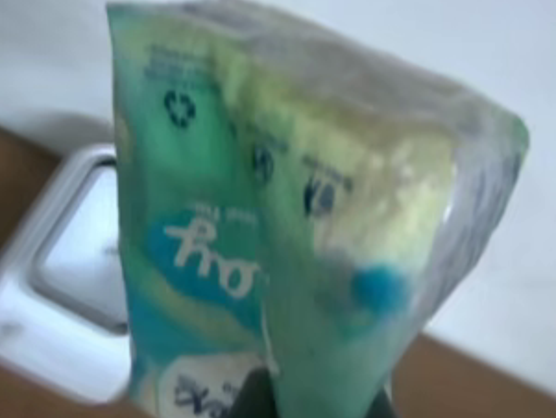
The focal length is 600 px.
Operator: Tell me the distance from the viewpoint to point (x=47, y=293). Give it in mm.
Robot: 327 mm.
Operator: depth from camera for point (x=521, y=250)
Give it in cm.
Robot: 37.8 cm.
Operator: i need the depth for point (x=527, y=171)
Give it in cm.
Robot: 32.0 cm.
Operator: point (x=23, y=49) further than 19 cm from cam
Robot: Yep.
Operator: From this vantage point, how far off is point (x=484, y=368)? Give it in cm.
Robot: 51.3 cm.
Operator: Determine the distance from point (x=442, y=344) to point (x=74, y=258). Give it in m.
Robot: 0.314 m.
